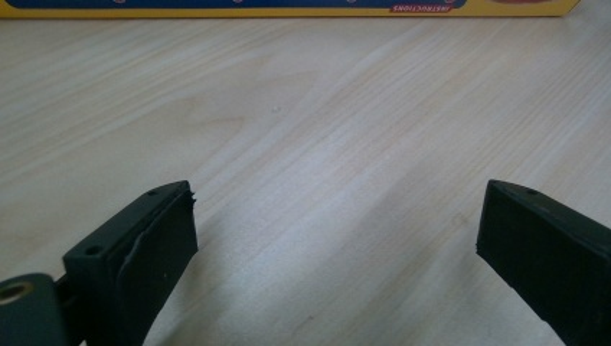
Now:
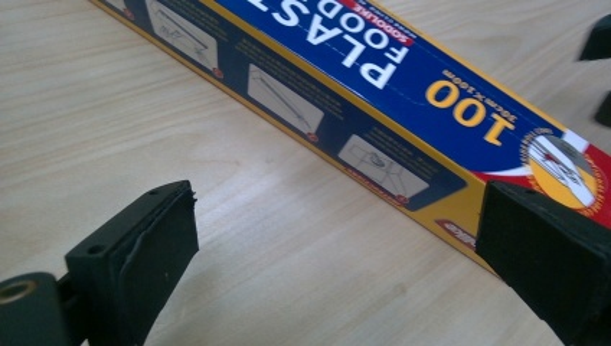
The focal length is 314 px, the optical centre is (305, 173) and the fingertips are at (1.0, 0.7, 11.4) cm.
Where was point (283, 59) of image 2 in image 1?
out of view
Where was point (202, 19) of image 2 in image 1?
out of view
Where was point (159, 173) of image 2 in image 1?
[158, 144]
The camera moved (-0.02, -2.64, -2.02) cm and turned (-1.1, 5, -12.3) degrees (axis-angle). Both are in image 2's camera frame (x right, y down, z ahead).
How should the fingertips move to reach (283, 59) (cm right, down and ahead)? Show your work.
Match in image 1: out of view, so can't triangulate
Depth ≈ 11.9 cm
Right of the camera = (x − centre x) × depth ÷ focal length = (283 − 305) × 11.9 ÷ 314 = -0.8 cm
Down from the camera = (y − centre y) × depth ÷ focal length = (59 − 173) × 11.9 ÷ 314 = -4.3 cm
Offset = (right, down, depth) − fingertips = (-0.8, -4.3, 11.9) − (1.0, 0.7, 11.4) = (-1.8, -5.0, 0.5) cm
Would the fingertips close on that exact spot? no
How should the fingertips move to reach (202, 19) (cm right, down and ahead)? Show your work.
Match in image 1: out of view, so can't triangulate
Depth ≈ 12.6 cm
Right of the camera = (x − centre x) × depth ÷ focal length = (202 − 305) × 12.6 ÷ 314 = -4.1 cm
Down from the camera = (y − centre y) × depth ÷ focal length = (19 − 173) × 12.6 ÷ 314 = -6.2 cm
Offset = (right, down, depth) − fingertips = (-4.1, -6.2, 12.6) − (1.0, 0.7, 11.4) = (-5.1, -6.9, 1.2) cm
Would the fingertips close on that exact spot? no
